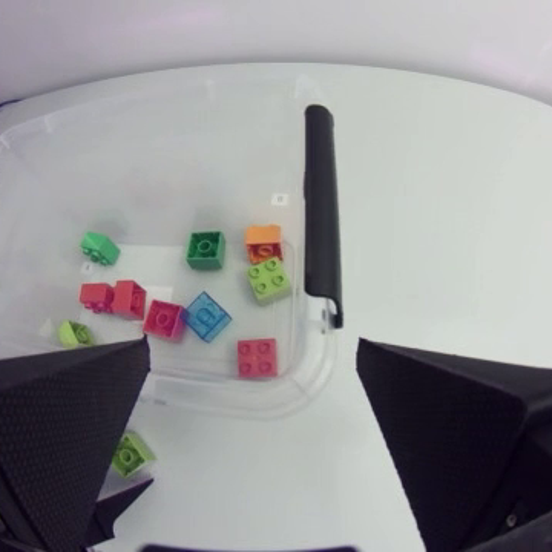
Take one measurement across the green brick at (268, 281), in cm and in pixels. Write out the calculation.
Actual span ≈ 3.4 cm
Opposite edges: (261, 262), (275, 297)
Apparent span = sqrt((275 - 261)^2 + (297 - 262)^2) = 38 px
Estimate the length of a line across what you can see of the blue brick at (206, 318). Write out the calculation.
Actual span ≈ 3.5 cm
Opposite edges: (191, 303), (219, 331)
Apparent span = sqrt((219 - 191)^2 + (331 - 303)^2) = 40 px
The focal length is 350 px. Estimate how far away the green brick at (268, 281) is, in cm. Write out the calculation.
Distance from the camera = focal length * actual span / apparent span = 350 * 3.4 / 38 = 31.3 cm
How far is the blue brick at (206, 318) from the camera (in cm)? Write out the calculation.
Distance from the camera = focal length * actual span / apparent span = 350 * 3.5 / 40 = 30.6 cm
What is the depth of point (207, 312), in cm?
30.2
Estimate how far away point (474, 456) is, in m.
0.047
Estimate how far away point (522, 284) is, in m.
0.279
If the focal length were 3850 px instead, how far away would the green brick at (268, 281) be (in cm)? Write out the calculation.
Distance from the camera = focal length * actual span / apparent span = 3850 * 3.4 / 38 = 344.5 cm
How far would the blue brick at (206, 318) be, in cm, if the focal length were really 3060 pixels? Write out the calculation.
Distance from the camera = focal length * actual span / apparent span = 3060 * 3.5 / 40 = 267.8 cm
